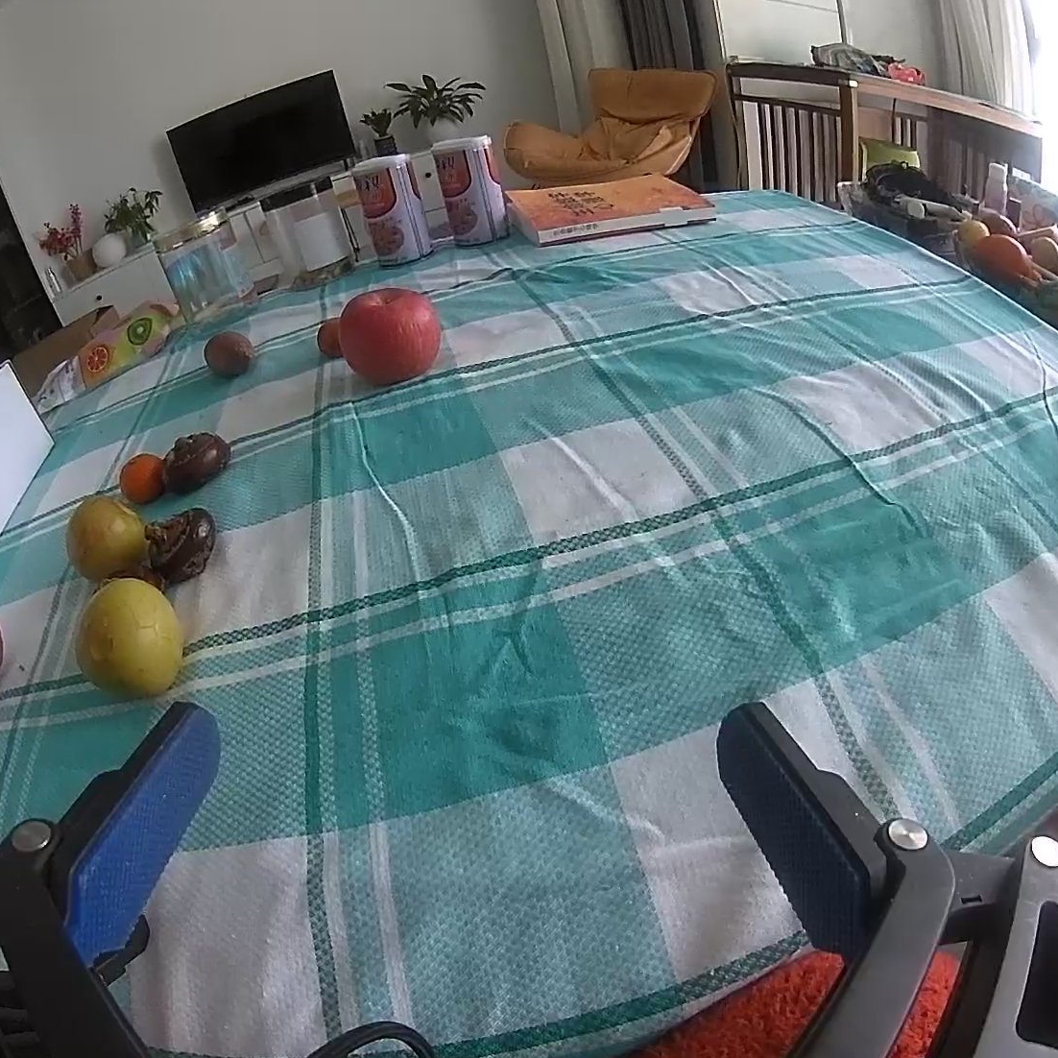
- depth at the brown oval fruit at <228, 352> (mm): 444
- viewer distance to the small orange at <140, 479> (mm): 338
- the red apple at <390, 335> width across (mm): 71
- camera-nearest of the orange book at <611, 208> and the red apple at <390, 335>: red apple
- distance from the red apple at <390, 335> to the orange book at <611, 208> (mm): 352
